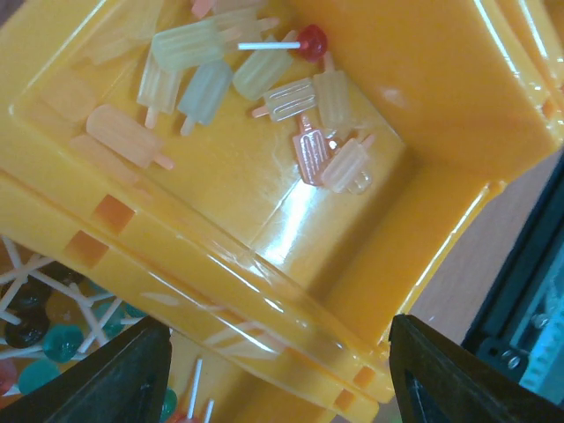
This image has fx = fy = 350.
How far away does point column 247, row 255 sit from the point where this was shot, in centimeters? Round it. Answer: 16 cm
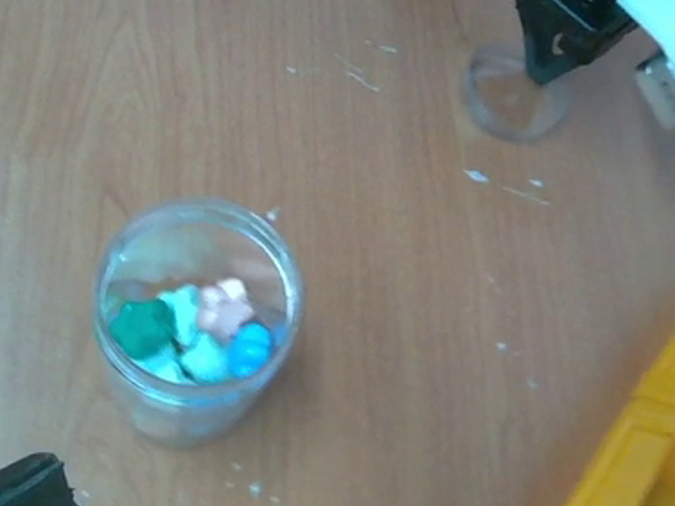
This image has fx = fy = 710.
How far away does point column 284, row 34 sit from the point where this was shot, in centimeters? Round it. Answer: 41 cm
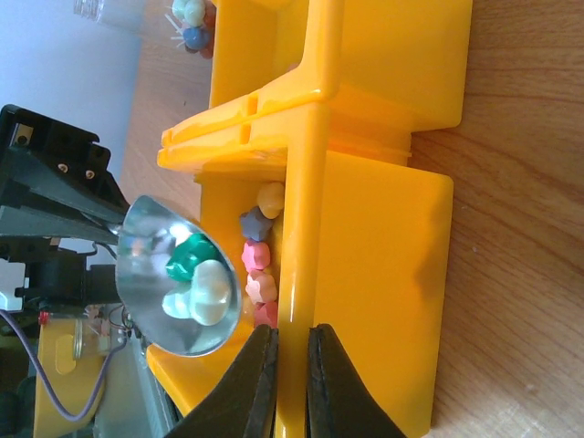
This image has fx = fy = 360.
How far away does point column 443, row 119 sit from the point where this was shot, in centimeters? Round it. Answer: 13 cm
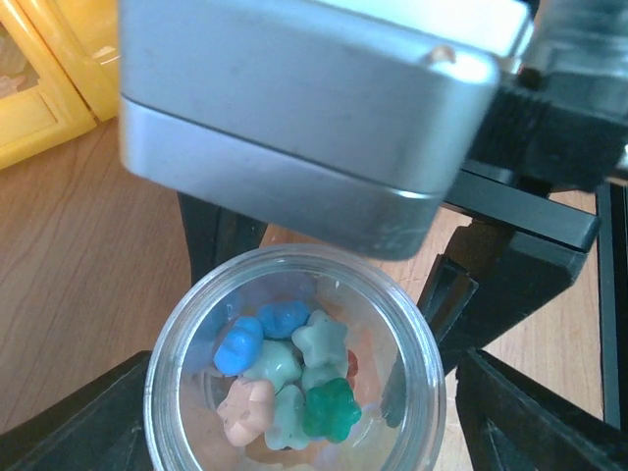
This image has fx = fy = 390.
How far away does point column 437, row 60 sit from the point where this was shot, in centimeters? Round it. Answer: 4 cm
